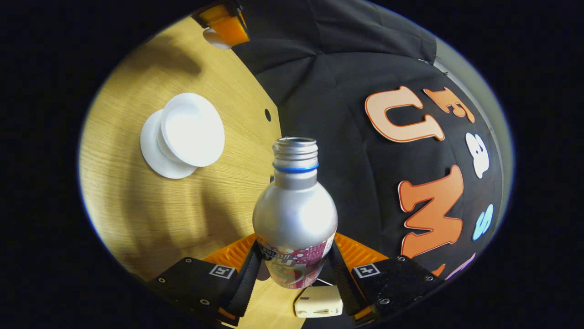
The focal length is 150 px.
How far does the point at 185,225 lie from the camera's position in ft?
0.464

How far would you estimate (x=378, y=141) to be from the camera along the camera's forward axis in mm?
428

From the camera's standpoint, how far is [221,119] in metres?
0.279

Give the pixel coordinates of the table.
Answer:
(150, 214)

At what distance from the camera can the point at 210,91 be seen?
0.809 ft

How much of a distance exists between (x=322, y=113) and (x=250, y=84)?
0.309m

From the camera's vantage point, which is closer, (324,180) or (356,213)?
(356,213)

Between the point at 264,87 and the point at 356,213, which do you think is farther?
the point at 264,87

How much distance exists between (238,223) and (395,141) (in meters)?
0.522

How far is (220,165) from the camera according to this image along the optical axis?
0.248m

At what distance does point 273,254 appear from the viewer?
9.0cm

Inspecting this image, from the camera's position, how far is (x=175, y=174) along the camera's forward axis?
141 mm

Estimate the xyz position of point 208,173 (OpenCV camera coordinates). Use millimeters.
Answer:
(-142, 10, 214)

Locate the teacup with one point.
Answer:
(191, 130)

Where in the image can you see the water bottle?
(294,214)

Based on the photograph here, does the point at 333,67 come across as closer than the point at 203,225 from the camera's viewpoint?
No

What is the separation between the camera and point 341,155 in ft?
1.550

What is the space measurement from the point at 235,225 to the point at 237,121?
0.909ft

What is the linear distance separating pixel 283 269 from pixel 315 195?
0.082 m

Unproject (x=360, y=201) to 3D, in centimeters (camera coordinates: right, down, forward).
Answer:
(21.0, 11.7, 41.7)
